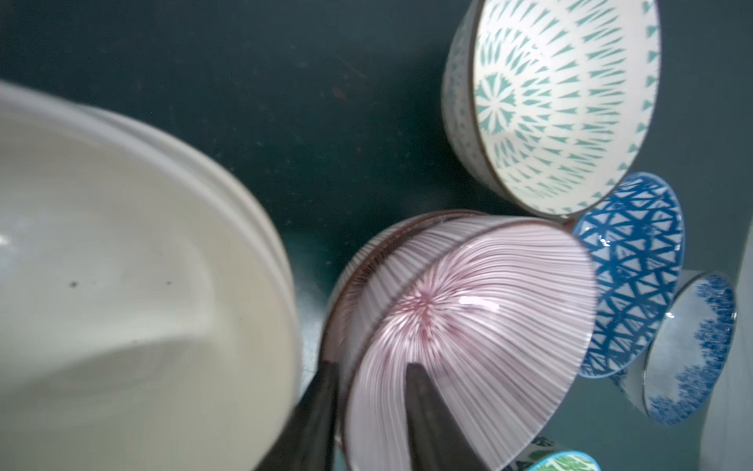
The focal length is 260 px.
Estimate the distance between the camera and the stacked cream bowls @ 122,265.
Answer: Relative to the camera, the stacked cream bowls @ 122,265 sit at a depth of 0.112 m.
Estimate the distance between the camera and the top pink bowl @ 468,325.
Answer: Relative to the camera, the top pink bowl @ 468,325 sits at a depth of 0.139 m.
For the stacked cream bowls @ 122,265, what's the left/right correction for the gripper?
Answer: The TCP must translate sideways to align with the stacked cream bowls @ 122,265, by 0.107 m to the left.
